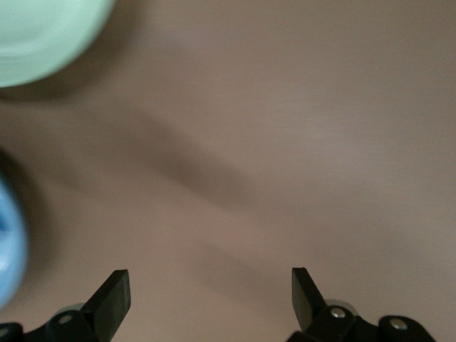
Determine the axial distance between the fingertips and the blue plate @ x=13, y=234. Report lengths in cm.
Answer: 7.7 centimetres
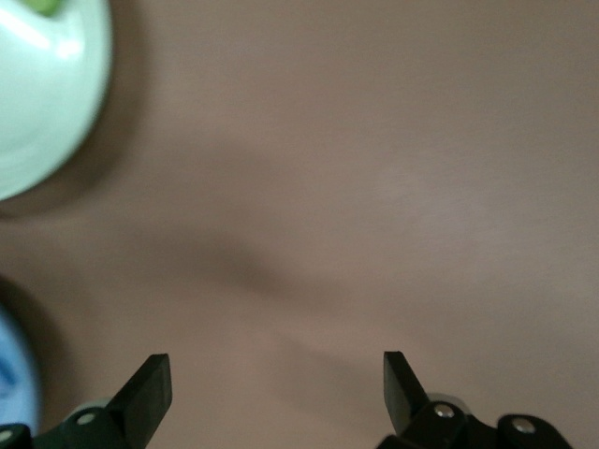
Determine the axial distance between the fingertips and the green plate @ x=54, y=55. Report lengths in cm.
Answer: 8.3 centimetres
